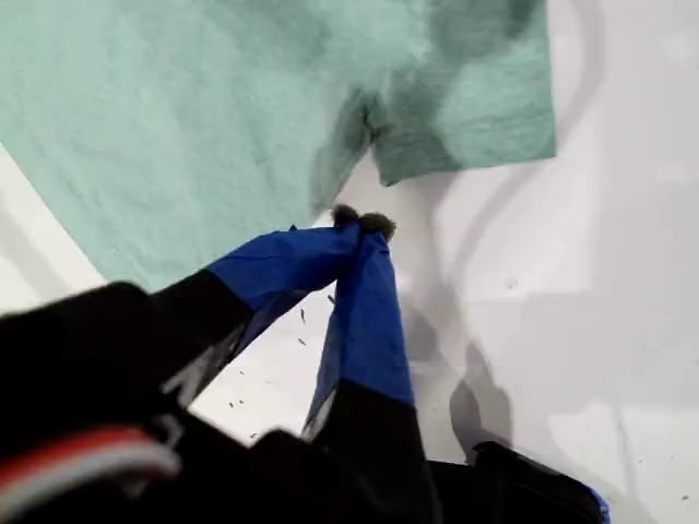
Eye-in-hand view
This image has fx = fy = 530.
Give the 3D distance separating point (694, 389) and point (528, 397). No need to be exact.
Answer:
76 millimetres.
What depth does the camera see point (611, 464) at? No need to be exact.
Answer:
283 millimetres.
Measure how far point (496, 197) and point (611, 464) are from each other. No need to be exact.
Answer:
155 millimetres.
